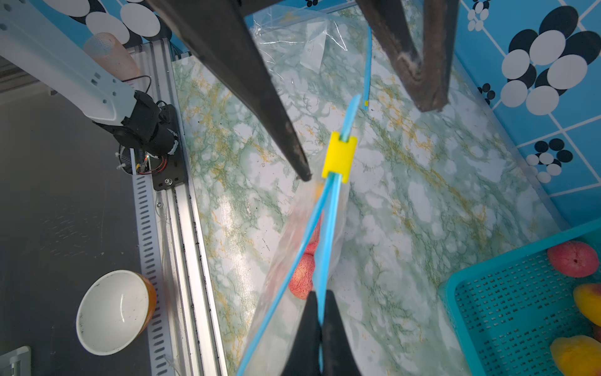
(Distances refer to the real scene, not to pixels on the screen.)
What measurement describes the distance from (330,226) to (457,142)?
0.546m

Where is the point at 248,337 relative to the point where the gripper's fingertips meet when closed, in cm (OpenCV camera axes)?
(-11.7, 20.9, 28.5)

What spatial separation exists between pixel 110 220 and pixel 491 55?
903 mm

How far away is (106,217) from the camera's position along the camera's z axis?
17.40 inches

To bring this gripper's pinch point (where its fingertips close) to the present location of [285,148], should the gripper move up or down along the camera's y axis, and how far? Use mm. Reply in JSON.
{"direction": "up", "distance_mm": 63}

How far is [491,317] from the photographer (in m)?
0.392

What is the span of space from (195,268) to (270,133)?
0.441m

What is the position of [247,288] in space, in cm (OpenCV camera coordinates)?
(-12.6, 18.9, 40.6)

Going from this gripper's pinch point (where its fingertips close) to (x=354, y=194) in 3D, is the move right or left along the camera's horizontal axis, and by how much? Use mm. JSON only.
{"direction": "right", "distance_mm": 91}

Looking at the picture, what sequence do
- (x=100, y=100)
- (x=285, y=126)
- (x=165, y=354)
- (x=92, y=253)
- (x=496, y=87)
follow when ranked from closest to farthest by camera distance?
(x=285, y=126)
(x=100, y=100)
(x=165, y=354)
(x=92, y=253)
(x=496, y=87)

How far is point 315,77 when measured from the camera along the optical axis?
1.784 ft

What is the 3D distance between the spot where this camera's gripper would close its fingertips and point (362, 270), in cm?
35.4

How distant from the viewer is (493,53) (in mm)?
474

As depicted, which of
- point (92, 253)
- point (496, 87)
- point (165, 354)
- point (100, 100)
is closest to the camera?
point (100, 100)

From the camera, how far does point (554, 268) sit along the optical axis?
41.6 cm

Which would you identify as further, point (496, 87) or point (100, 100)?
point (496, 87)

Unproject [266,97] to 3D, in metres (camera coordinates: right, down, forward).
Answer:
(-0.015, -0.026, 0.067)

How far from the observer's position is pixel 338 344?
6.4cm

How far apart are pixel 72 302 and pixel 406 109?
2.609 feet

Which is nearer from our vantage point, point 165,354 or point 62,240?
point 165,354

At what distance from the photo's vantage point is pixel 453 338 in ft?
1.271

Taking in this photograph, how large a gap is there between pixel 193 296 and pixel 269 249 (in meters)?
0.162

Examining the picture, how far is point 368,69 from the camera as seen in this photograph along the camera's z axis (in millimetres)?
544

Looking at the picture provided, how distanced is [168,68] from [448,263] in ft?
2.627

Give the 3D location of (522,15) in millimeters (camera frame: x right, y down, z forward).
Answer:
(409, -306, 406)

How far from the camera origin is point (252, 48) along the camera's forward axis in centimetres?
6.0

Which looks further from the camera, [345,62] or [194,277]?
[345,62]
